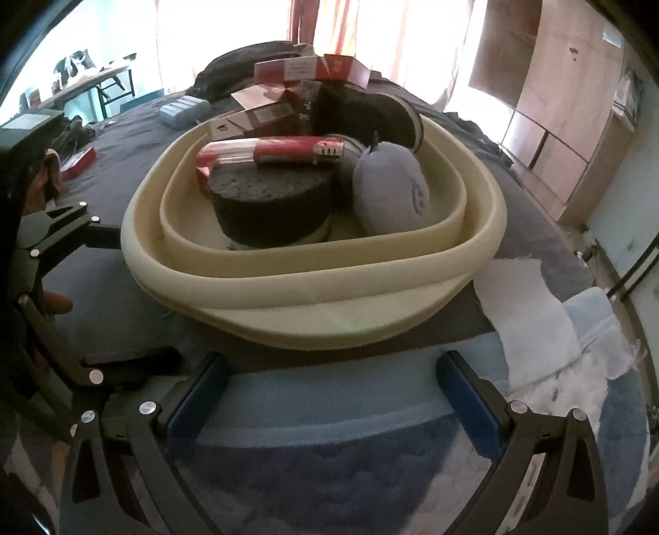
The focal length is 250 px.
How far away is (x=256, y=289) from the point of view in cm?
8.4

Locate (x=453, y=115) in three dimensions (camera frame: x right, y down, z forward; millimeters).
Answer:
(780, -1087, 1264)

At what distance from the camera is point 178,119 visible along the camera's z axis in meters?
0.284

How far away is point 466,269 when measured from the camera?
0.094 metres

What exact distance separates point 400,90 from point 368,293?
47.0 centimetres

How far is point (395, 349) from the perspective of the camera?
12.0 centimetres

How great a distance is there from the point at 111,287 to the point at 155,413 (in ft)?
0.453

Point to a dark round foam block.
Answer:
[272,210]

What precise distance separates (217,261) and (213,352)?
0.041 m

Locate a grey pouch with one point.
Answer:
(391, 194)

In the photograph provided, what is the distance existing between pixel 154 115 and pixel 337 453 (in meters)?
0.667

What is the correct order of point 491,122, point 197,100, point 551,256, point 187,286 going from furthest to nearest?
point 491,122 → point 197,100 → point 551,256 → point 187,286

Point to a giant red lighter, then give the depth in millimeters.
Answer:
[272, 154], 117 millimeters

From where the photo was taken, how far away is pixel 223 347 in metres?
0.119

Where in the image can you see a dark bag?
(247, 62)

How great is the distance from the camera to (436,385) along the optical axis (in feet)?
0.353

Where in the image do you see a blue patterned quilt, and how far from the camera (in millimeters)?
[330,453], 92 millimeters

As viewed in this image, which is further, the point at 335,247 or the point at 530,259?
the point at 530,259

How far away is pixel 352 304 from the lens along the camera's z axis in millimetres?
88

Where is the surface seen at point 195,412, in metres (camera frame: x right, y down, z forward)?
(-0.051, 0.048, 0.077)

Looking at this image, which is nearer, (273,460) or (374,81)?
(273,460)

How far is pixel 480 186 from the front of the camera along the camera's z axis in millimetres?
129
